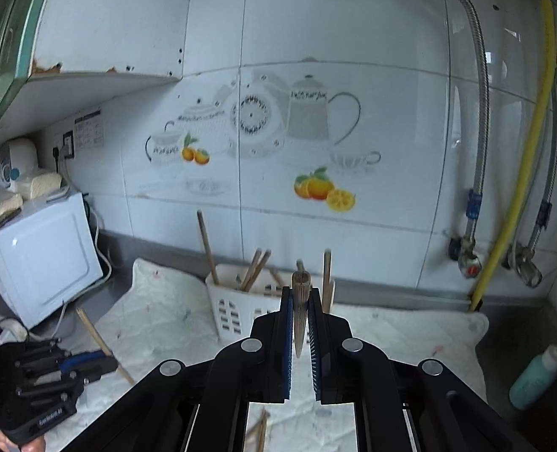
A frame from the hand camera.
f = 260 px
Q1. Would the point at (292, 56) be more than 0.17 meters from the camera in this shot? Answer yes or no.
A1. yes

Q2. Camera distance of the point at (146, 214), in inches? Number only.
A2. 22.1

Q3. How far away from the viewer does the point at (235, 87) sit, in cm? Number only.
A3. 38.8

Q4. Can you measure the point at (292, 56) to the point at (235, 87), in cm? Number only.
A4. 10.8

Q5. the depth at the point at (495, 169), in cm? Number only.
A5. 29.0

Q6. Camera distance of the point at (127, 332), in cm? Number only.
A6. 44.0

